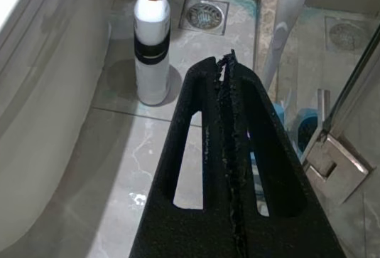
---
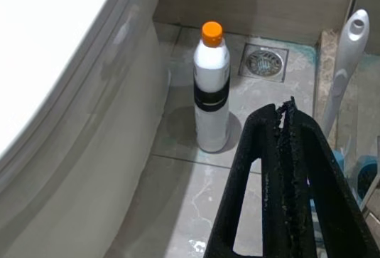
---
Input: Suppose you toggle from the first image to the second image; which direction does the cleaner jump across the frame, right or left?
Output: right
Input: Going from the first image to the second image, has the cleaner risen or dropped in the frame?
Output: dropped
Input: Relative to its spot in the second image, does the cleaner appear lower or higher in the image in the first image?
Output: higher
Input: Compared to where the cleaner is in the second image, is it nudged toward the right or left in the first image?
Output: left
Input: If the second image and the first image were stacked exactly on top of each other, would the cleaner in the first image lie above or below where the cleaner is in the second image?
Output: above
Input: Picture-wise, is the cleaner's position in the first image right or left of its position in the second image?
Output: left
